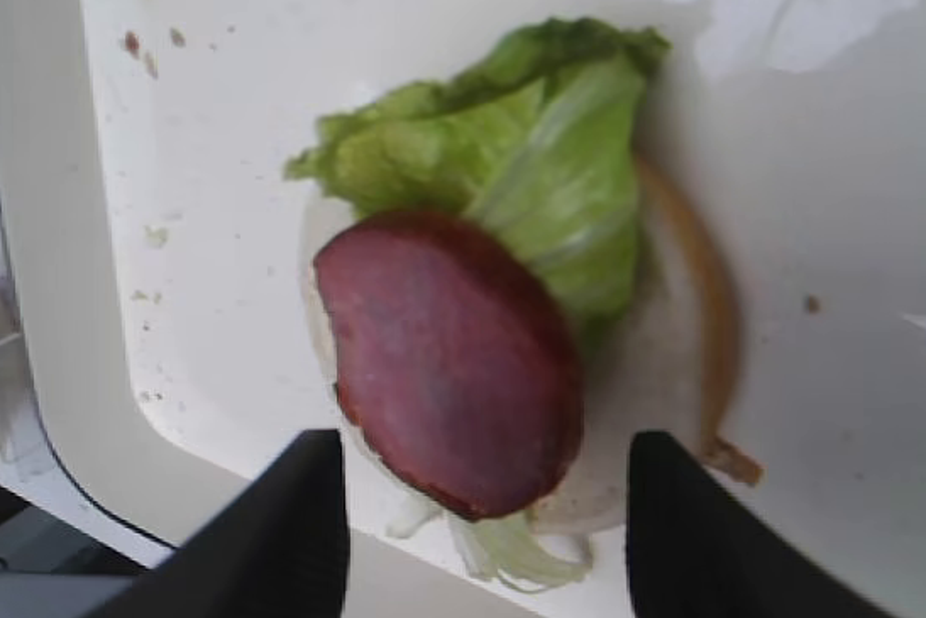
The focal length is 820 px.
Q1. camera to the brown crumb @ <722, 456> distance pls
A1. 16.2 cm

